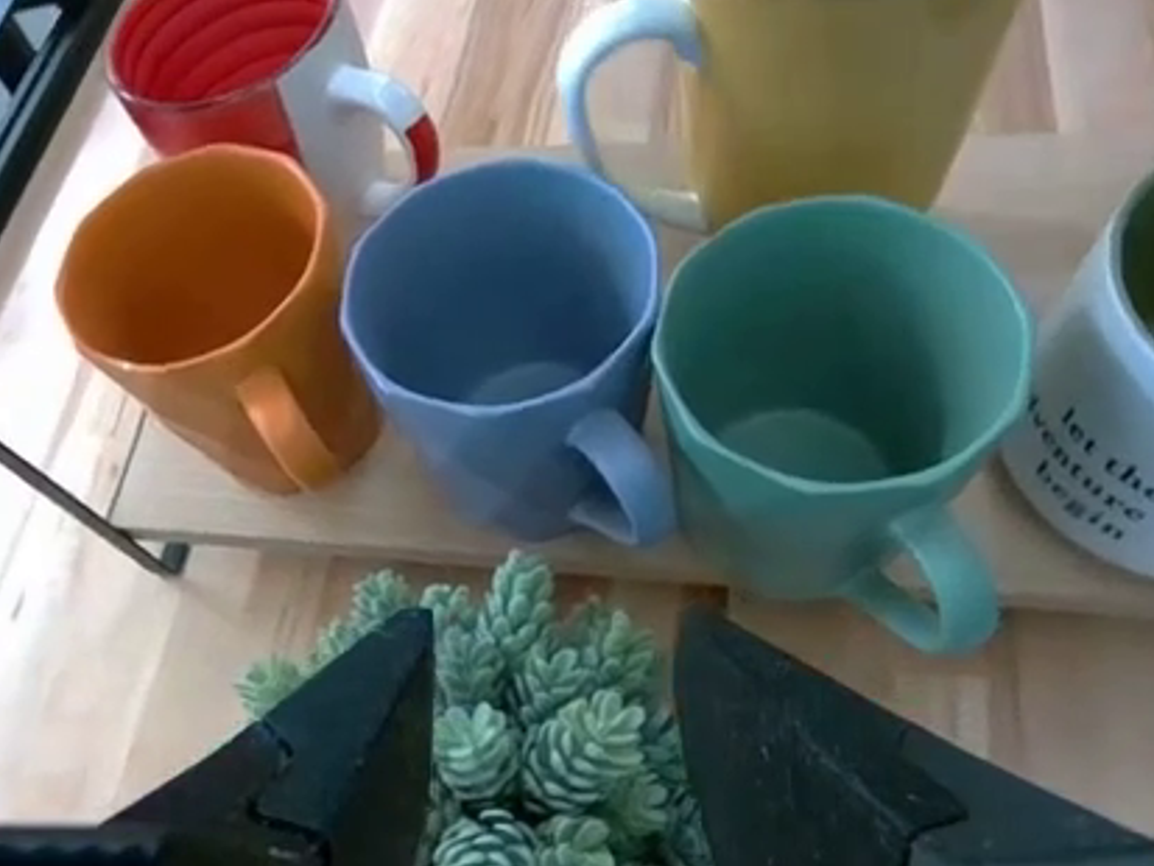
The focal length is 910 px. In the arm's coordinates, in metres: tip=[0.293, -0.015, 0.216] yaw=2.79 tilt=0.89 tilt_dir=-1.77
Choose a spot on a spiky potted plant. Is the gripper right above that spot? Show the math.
Spiky potted plant: at (535, 780)
Spot straight below the gripper: (621, 820)
Offset right in the picture ≈ -0.017 m
Offset up in the picture ≈ 0.006 m
Picture right, in the arm's axes = (cos(yaw), sin(yaw)) = (cos(2.79), sin(2.79)) = (-0.939, 0.344)
Picture up, in the arm's axes = (-sin(yaw), cos(yaw)) = (-0.344, -0.939)
Move = offset right × picture right + offset up × picture up = -0.017 × (-0.939, 0.344) + 0.006 × (-0.344, -0.939) = (0.014, -0.011) m
Target = tip + move = (0.293, -0.015) + (0.014, -0.011) = (0.307, -0.026) m
Length of the move = √(0.014² + (-0.011)²) = 0.018 m
Lined up (within 0.02 m)? 0.018 < 0.02, so yes
